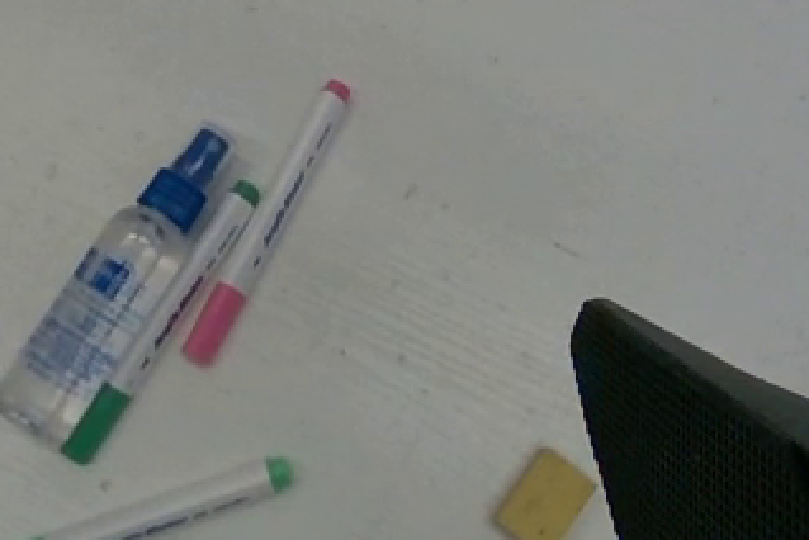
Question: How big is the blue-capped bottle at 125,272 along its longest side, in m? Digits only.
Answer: 0.129

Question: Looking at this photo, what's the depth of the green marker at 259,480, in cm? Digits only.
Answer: 35.4

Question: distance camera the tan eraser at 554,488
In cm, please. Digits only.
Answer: 34.7

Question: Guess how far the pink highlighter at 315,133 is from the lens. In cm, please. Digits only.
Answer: 38.9

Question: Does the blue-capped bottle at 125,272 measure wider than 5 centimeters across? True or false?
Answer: False

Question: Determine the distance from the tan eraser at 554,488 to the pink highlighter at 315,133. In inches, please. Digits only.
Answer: 6.1

